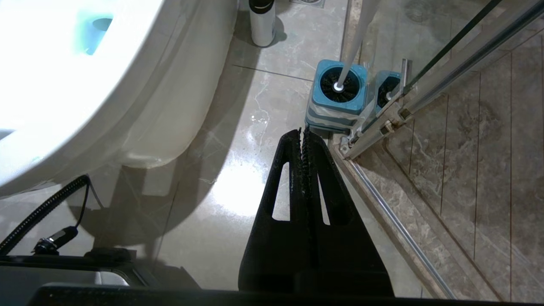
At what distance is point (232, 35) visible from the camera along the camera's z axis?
29.90 inches

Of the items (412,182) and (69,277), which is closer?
(69,277)

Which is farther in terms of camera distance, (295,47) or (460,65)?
(295,47)

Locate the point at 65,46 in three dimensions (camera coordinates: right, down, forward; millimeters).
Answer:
(-361, -187, 478)

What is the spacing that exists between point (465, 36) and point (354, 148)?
0.34m

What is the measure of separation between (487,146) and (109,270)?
0.85 m

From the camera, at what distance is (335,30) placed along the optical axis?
2.567ft

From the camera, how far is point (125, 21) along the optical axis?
30.5 cm

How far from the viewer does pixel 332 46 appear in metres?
0.77

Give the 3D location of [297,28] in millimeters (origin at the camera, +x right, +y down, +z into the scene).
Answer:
(71, -351, 777)

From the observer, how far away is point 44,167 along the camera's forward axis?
0.883ft

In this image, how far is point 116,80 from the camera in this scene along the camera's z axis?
0.29m

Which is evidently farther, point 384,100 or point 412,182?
point 412,182

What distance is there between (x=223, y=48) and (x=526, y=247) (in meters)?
0.88

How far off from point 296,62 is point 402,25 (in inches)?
12.51

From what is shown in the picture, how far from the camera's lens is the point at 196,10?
44.1 cm

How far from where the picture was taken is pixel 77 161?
0.31m
